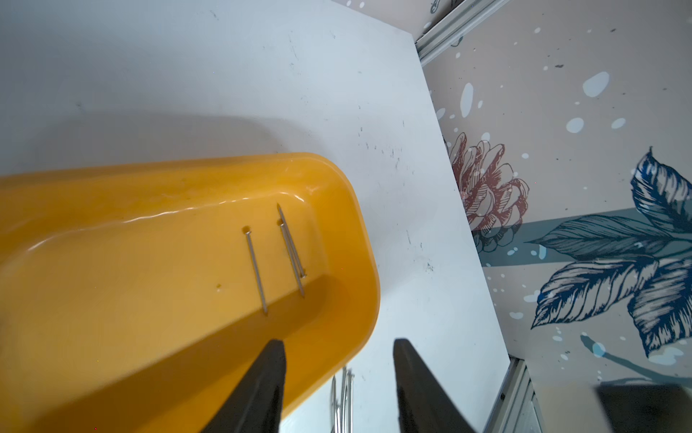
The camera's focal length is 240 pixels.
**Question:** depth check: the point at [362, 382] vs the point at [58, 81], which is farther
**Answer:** The point at [362, 382]

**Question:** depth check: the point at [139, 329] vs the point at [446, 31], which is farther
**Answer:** The point at [446, 31]

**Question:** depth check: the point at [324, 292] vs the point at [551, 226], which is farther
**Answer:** The point at [551, 226]

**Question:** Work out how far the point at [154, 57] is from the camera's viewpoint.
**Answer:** ~20.8 centimetres

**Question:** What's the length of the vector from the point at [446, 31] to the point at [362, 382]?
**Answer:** ~63.9 centimetres

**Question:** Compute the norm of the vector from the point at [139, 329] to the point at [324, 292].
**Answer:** ~15.3 centimetres

